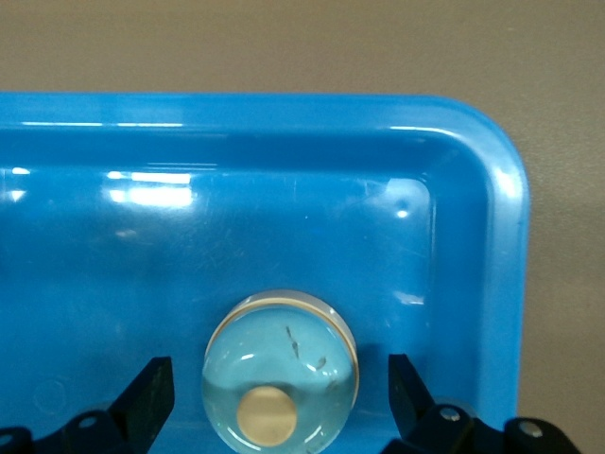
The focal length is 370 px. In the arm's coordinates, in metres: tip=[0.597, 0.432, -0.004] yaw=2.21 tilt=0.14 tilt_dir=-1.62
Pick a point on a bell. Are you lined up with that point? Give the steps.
Bell: at (281, 375)
Going straight down, the gripper lands at: (280, 361)
Gap right in the picture ≈ 0.007 m
Gap up in the picture ≈ 0.011 m (measured in the arm's xy plane; from this camera angle, the point appears below the landing spot)
Picture right, in the arm's axes = (cos(yaw), sin(yaw)) = (cos(2.21), sin(2.21)) = (-0.597, 0.803)
Picture up, in the arm's axes = (-sin(yaw), cos(yaw)) = (-0.803, -0.597)
Move = gap right × picture right + gap up × picture up = 0.007 × (-0.597, 0.803) + 0.011 × (-0.803, -0.597) = (-0.013, -0.001) m
New position = tip + move = (0.597, 0.432) + (-0.013, -0.001) = (0.584, 0.431) m
Distance to move = √((-0.013)² + (-0.001)²) = 0.013 m
Lined up (within 0.02 m)? 0.013 < 0.02, so yes
